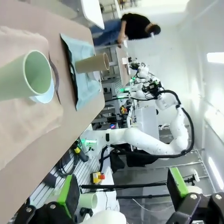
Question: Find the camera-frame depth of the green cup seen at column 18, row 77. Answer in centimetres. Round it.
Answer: 26 centimetres

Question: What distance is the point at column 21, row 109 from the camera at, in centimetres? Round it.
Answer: 43 centimetres

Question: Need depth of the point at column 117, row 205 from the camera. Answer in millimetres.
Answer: 1566 millimetres

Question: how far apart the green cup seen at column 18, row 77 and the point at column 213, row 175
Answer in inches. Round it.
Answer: 180 inches

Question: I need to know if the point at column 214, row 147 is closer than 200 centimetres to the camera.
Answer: No

